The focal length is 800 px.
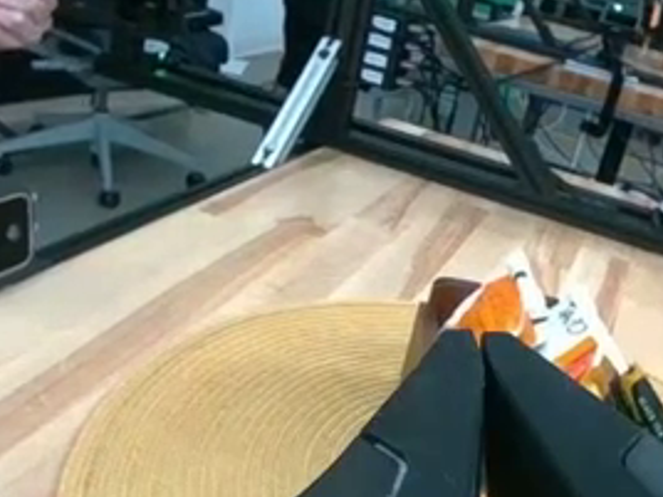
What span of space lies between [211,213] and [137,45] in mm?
384

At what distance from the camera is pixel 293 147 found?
0.81 m

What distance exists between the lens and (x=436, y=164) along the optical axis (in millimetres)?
794

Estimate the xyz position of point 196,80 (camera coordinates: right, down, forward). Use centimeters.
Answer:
(-14.5, -18.5, 90.2)

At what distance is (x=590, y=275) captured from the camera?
0.64 meters

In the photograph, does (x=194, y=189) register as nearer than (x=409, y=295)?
No

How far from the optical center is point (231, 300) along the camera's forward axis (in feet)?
1.63

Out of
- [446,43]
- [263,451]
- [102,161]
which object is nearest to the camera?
[263,451]

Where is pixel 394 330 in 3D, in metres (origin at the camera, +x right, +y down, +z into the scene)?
(0.040, 0.050, 0.494)

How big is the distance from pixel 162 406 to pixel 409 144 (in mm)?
509

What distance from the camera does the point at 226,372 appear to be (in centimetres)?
42.4

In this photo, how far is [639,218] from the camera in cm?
73.7

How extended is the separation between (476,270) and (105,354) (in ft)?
0.95

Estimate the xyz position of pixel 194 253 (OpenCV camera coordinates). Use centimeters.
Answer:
(-8.9, 0.3, 54.7)

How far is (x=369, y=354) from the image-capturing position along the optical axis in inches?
18.15

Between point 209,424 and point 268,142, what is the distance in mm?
420

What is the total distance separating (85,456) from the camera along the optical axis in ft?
1.15

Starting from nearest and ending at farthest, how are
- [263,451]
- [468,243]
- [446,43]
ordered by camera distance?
[263,451], [468,243], [446,43]

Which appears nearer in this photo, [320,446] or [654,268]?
[320,446]

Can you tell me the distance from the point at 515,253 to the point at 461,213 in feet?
0.28

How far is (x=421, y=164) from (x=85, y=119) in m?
2.65

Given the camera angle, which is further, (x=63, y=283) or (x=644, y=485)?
(x=63, y=283)

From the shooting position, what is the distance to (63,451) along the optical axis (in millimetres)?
351
